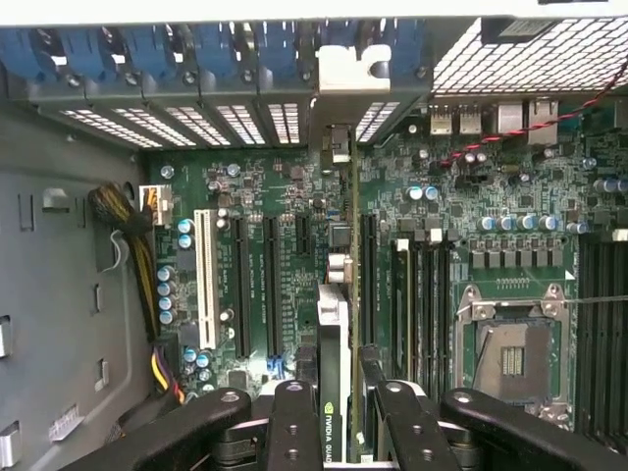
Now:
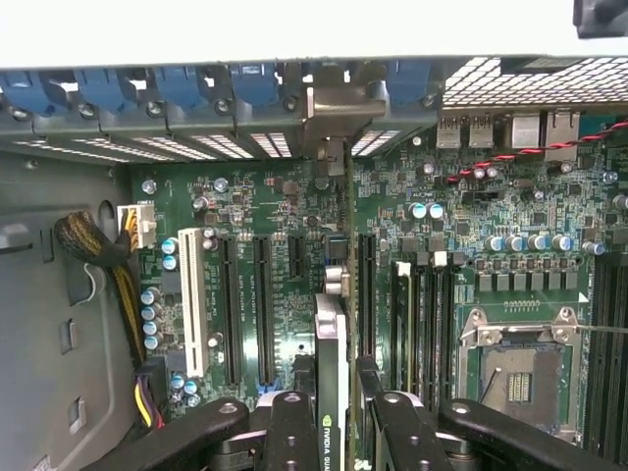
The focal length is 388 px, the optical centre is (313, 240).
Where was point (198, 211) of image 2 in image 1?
[212, 194]
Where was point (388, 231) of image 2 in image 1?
[387, 212]
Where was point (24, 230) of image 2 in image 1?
[63, 194]
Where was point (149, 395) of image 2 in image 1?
[165, 363]
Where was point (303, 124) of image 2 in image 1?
[315, 96]
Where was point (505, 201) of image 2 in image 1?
[495, 185]
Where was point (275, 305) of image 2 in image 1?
[282, 282]
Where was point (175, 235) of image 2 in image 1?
[190, 215]
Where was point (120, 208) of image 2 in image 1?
[141, 188]
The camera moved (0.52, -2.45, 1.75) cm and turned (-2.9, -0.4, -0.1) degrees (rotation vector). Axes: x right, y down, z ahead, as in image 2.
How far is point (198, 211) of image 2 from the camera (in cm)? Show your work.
In image 1: (212, 194)
Lens distortion: small
Without the rotation = (212, 194) rotated by (2.9, 0.4, 0.1) degrees = (214, 174)
Parallax in y = 174 - 211 = -37 px
Pixels from centre = 174 - 240 = -66 px
Depth = (focal length * move down - pixels from centre * move ahead) / parallax = (388 * (-2.45) - (-66) * 1.75) / (-37) = (-950.6 - (-115.5)) / (-37) = -835.1 / (-37) = 22.6 cm
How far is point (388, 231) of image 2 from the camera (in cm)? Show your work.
In image 1: (387, 212)
Lens distortion: small
Without the rotation = (387, 212) rotated by (2.9, 0.4, 0.1) degrees = (390, 192)
Parallax in y = 192 - 231 = -39 px
Pixels from centre = 192 - 240 = -48 px
Depth = (focal length * move down - pixels from centre * move ahead) / parallax = (388 * (-2.45) - (-48) * 1.75) / (-39) = (-950.6 - (-84)) / (-39) = -866.6 / (-39) = 22.2 cm
